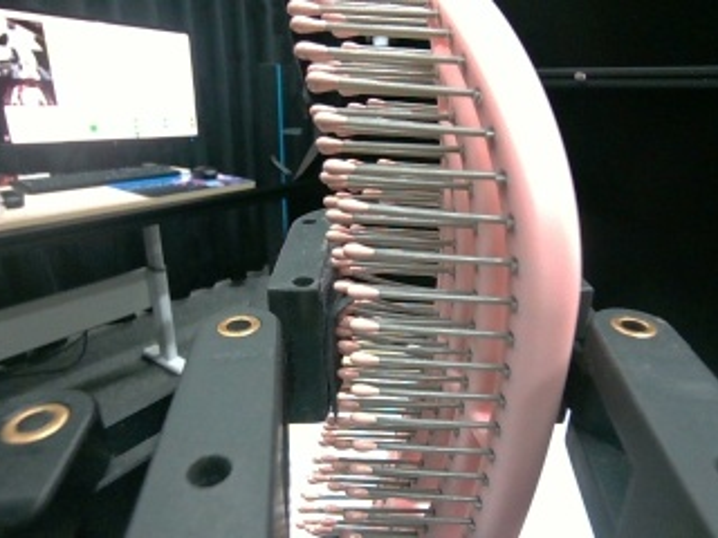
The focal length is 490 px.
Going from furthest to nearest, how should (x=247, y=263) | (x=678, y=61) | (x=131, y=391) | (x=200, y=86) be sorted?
(x=247, y=263) > (x=200, y=86) > (x=131, y=391) > (x=678, y=61)

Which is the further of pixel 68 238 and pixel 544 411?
pixel 68 238

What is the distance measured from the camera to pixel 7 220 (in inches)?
39.83

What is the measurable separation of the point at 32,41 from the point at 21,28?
3.6 cm

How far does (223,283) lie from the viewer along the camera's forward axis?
8.385 ft

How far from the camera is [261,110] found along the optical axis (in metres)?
2.353

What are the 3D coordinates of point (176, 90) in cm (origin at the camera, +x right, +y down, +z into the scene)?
(-61.0, -59.8, 164.9)

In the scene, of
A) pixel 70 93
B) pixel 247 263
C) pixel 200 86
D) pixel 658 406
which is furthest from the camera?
pixel 247 263

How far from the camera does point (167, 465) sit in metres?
0.053

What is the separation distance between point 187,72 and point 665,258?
1.535 metres

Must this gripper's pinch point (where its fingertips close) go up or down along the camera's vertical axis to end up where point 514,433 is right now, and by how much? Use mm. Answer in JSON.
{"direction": "down", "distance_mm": 25}

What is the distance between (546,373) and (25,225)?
1146 millimetres

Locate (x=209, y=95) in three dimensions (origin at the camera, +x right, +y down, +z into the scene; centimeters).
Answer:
(-66.6, -78.0, 220.3)

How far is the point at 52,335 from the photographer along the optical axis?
159.0 centimetres

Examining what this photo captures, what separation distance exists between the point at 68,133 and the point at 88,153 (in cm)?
17.3

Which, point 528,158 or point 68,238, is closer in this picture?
point 528,158

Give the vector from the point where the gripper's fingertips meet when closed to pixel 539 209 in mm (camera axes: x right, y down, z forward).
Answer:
(13, -11, -38)

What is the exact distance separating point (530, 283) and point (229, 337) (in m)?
0.047

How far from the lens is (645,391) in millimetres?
62

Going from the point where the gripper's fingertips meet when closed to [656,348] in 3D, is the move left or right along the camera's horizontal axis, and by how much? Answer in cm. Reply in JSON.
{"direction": "right", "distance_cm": 3.0}

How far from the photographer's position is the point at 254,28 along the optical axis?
88.65 inches

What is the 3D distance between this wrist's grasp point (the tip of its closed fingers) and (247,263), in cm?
259.7

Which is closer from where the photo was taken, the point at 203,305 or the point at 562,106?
the point at 562,106

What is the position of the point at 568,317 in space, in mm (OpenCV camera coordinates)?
(33, 7, 74)

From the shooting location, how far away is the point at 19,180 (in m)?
1.340

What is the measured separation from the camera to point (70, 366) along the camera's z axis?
186.2cm

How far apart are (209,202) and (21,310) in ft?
2.483
